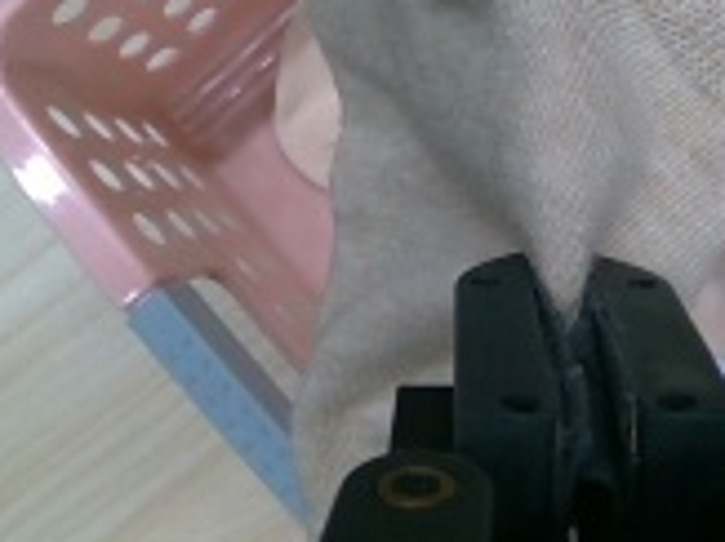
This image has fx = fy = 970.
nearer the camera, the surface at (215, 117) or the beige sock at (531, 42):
The beige sock at (531, 42).
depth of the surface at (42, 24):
21.7 cm.
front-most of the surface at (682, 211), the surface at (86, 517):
The surface at (682, 211).
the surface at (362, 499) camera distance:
7.2 cm.
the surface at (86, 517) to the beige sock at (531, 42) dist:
24.0 cm.
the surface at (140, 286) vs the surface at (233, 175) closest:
The surface at (140, 286).
